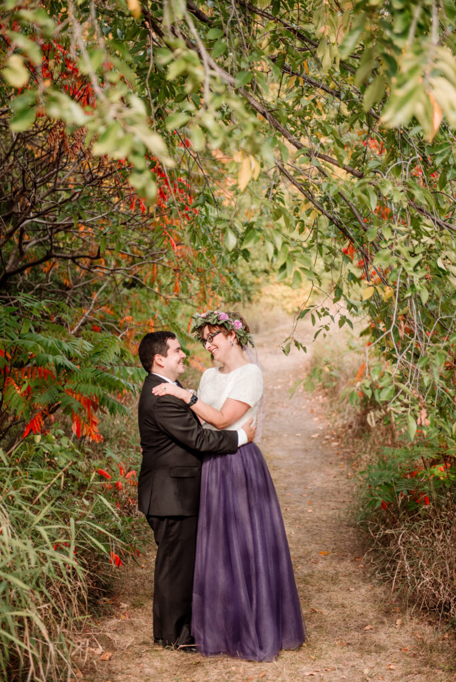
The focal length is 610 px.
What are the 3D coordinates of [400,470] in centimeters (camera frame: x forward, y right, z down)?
(623, 177, 133)

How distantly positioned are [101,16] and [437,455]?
14.9 feet

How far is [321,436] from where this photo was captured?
428 inches

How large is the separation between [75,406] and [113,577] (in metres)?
1.93

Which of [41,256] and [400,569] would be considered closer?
[400,569]

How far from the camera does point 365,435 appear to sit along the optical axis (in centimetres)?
917

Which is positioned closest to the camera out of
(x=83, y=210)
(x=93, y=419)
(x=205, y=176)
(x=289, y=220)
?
(x=289, y=220)

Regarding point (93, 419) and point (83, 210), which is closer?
point (93, 419)

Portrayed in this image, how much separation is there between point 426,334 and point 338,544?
11.7ft

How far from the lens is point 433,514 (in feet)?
17.9

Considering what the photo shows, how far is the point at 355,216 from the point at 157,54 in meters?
2.00

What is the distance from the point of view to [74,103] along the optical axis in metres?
1.82

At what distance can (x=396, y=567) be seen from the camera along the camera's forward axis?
5.65m

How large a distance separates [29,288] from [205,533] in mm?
4650

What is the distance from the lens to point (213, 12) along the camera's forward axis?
3965 mm

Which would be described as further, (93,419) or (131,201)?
(131,201)

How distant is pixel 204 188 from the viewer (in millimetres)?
4262

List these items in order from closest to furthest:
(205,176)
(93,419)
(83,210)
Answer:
(205,176) < (93,419) < (83,210)

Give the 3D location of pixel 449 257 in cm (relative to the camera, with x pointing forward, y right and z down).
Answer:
(338, 124, -47)

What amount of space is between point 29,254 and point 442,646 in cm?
542

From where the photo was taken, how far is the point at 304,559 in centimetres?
634

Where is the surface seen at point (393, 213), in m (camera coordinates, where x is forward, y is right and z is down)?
(3.53, 0.96, -0.74)

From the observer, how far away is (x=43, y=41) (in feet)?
9.46
